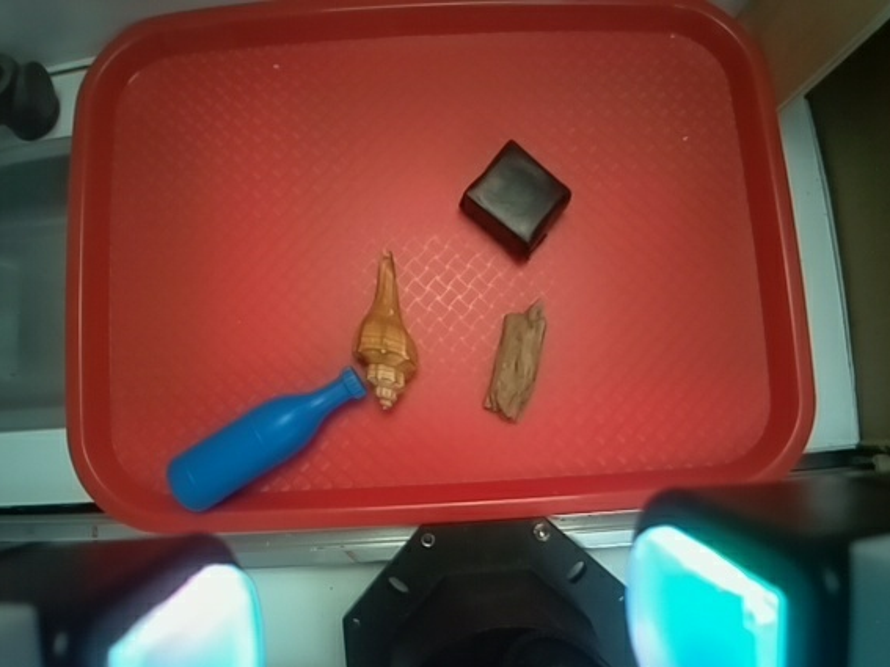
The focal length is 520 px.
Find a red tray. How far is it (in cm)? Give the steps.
Pixel: (131, 189)
Endpoints: (68, 275), (795, 241)
Apparent span = √((795 − 68)² + (275 − 241)²) = 728 px
Real span ≈ 40.7 cm
Depth = focal length × real span / apparent span = 520 × 40.7 / 728 = 29.1 cm
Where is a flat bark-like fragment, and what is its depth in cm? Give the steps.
Pixel: (517, 366)
Endpoints: (503, 420), (530, 306)
Apparent span = √((530 − 503)² + (420 − 306)²) = 117 px
Real span ≈ 6.3 cm
Depth = focal length × real span / apparent span = 520 × 6.3 / 117 = 28.0 cm
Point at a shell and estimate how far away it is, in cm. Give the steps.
Pixel: (383, 336)
Endpoints: (356, 339), (406, 326)
Apparent span = √((406 − 356)² + (339 − 326)²) = 52 px
Real span ≈ 2.7 cm
Depth = focal length × real span / apparent span = 520 × 2.7 / 52 = 27.0 cm
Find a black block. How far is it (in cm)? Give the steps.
Pixel: (517, 198)
Endpoints: (483, 172), (549, 228)
Apparent span = √((549 − 483)² + (228 − 172)²) = 87 px
Real span ≈ 4.6 cm
Depth = focal length × real span / apparent span = 520 × 4.6 / 87 = 27.5 cm
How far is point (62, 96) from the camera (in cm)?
29.5
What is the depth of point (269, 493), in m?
0.276
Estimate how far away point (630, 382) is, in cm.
28.8
